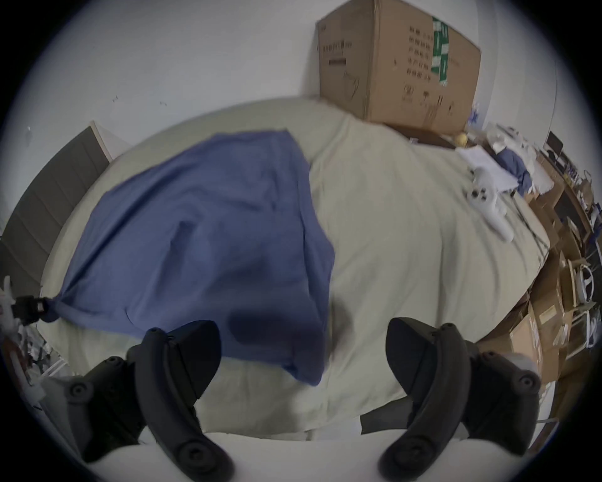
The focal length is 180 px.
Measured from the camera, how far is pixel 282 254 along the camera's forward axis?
0.612ft

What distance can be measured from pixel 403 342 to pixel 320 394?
0.087 meters

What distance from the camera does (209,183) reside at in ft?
0.903

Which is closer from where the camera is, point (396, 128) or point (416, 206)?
point (416, 206)

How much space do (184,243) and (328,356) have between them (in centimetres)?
21.1

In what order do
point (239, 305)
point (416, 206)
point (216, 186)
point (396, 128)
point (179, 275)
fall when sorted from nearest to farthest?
1. point (239, 305)
2. point (179, 275)
3. point (416, 206)
4. point (216, 186)
5. point (396, 128)

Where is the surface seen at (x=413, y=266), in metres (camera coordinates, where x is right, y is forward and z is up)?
(0.126, 0.173, -0.028)

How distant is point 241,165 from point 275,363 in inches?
12.28

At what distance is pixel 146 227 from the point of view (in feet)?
0.737

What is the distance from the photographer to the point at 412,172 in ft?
0.926

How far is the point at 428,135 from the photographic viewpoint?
1.473 ft

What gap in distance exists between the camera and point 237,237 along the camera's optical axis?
0.200 m

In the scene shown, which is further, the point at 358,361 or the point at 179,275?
the point at 179,275

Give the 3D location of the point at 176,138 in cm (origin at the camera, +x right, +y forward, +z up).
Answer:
(-49.5, 51.6, 40.8)

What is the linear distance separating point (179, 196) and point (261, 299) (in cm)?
24.6

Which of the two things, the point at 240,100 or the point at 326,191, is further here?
the point at 240,100

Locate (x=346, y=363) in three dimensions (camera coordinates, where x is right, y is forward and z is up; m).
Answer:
(0.039, 0.124, -0.102)

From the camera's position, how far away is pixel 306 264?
0.180m

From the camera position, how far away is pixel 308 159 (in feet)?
0.990

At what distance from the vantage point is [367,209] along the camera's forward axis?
0.225m

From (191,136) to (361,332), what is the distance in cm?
70.8

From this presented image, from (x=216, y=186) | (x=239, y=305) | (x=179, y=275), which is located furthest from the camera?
(x=216, y=186)

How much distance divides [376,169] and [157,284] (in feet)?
1.217
